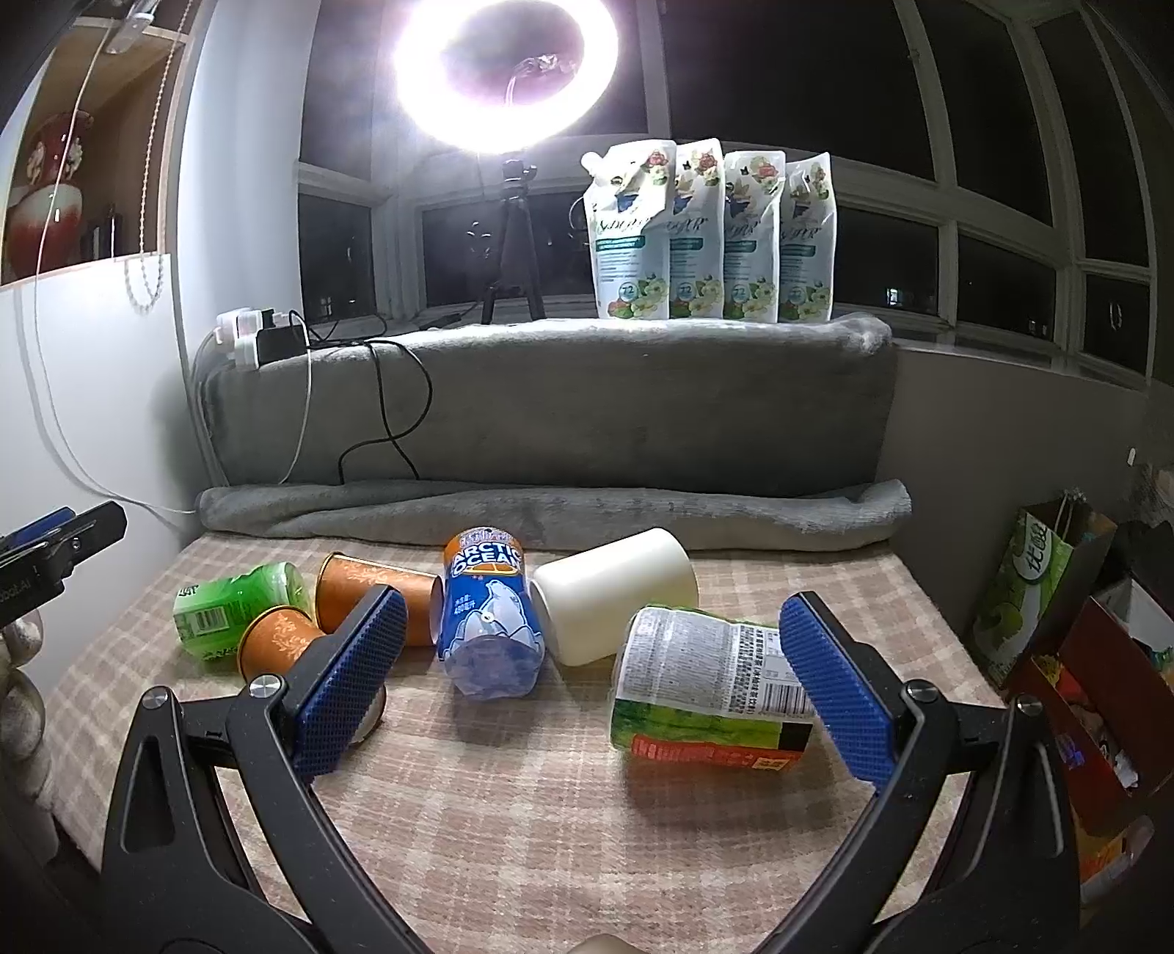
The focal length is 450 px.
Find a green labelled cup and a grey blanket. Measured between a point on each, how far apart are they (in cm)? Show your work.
Green labelled cup: pixel (213, 614), depth ~ 24.0 cm
Grey blanket: pixel (381, 511), depth ~ 42.5 cm
Gap across the image ~ 9.8 cm
Depth gap = 42.5 - 24.0 = 18.5 cm
Distance = sqrt(gap across the image**2 + depth gap**2) = sqrt(9.8**2 + 18.5**2) = 20.9 cm
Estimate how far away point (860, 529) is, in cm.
35.6
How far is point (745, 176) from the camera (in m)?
0.44
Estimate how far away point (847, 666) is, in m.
0.07
